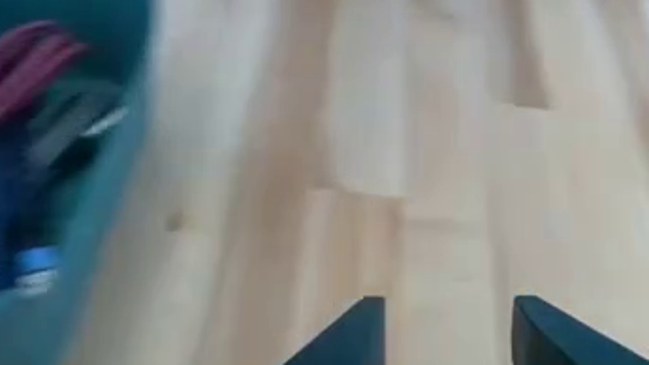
> For my depth test, please say which of the point at (499, 341) and the point at (102, 23) is the farther object. Answer in JSON.
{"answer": "point at (102, 23)"}
> Pick the farther one: the point at (219, 277) or the point at (362, 98). Answer in JSON.
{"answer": "point at (362, 98)"}
> Can you tell how far the point at (183, 172) is from the camera? (in inches) Answer in JSON.
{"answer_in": 12.0}
> Report the depth value at the point at (546, 288). (in inches) Answer in JSON.
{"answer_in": 10.6}
> Let me know the depth of the point at (143, 332). (in inches) Answer in JSON.
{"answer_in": 9.8}
> What distance separates the point at (143, 332) from the point at (362, 98)? (in inches) Answer in JSON.
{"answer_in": 6.8}
